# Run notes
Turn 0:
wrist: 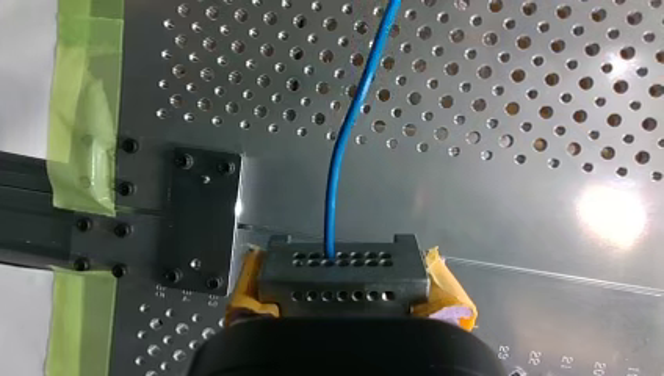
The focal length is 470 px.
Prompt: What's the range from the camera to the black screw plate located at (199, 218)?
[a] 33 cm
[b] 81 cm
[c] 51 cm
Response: [a]

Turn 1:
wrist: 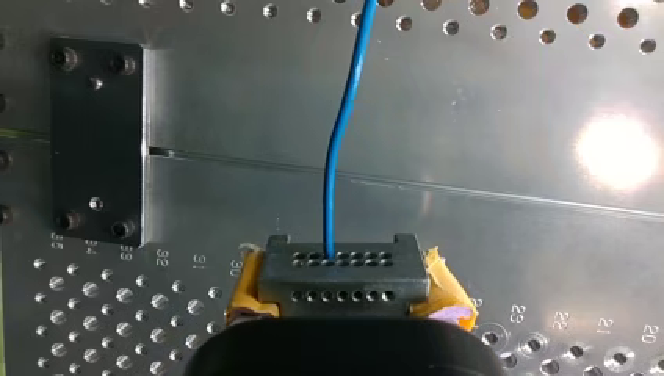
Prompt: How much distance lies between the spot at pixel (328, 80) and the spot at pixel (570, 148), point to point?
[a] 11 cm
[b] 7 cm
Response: [a]

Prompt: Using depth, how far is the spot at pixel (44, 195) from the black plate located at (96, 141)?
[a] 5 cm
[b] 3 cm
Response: [a]

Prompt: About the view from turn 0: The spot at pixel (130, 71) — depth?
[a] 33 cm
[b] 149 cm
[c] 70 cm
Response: [a]

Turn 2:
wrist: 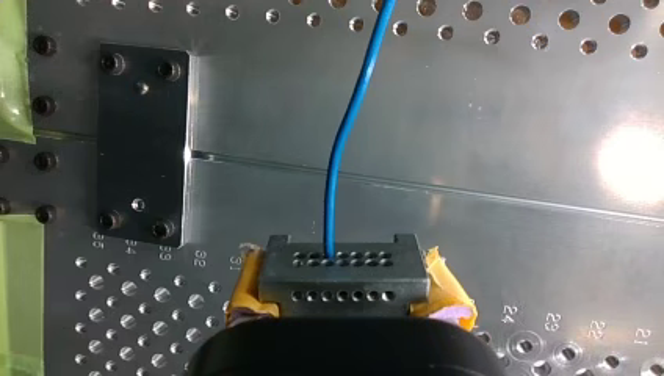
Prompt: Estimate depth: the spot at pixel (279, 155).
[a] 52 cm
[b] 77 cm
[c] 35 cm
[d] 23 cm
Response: [d]

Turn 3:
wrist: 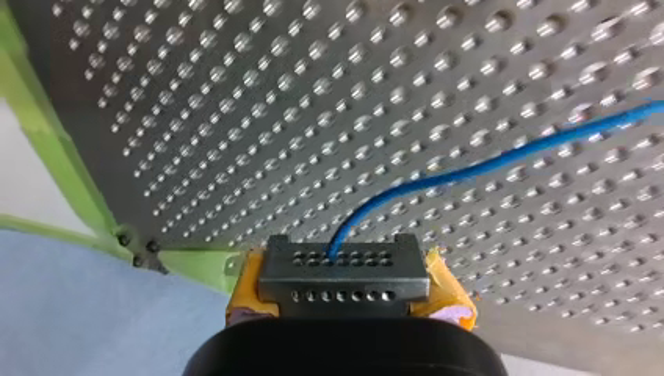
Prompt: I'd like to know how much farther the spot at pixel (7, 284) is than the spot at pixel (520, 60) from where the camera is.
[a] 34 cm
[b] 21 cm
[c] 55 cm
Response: [a]

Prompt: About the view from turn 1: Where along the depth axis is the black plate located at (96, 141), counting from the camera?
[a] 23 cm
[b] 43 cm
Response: [a]

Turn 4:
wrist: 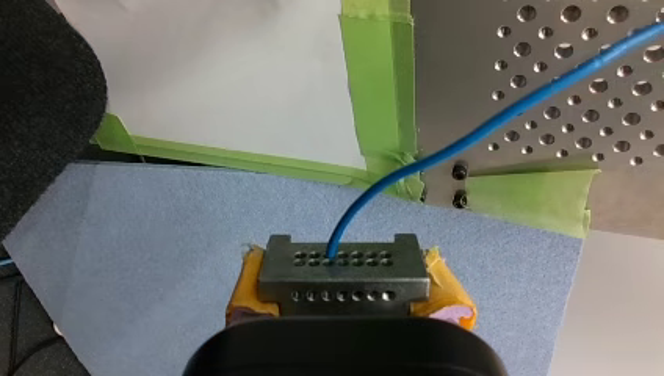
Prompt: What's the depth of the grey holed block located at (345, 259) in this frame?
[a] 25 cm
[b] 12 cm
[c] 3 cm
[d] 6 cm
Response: [b]

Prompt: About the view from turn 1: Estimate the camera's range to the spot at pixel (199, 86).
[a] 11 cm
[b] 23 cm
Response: [b]

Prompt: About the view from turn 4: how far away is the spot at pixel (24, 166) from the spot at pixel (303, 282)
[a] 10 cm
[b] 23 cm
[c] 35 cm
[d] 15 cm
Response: [c]

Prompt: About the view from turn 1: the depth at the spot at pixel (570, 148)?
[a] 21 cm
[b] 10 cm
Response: [a]

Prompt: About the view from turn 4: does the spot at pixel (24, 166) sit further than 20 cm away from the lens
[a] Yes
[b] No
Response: [a]

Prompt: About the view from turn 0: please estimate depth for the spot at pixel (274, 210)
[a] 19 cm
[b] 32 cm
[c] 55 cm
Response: [b]

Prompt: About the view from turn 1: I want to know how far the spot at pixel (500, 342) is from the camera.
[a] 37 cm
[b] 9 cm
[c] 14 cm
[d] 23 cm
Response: [d]

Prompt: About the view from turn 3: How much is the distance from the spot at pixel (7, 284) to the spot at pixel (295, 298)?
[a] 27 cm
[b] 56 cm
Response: [b]

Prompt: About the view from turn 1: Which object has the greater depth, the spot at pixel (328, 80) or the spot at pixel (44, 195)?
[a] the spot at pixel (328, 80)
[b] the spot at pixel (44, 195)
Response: [b]

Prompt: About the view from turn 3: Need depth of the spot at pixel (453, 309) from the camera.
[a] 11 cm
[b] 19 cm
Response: [a]

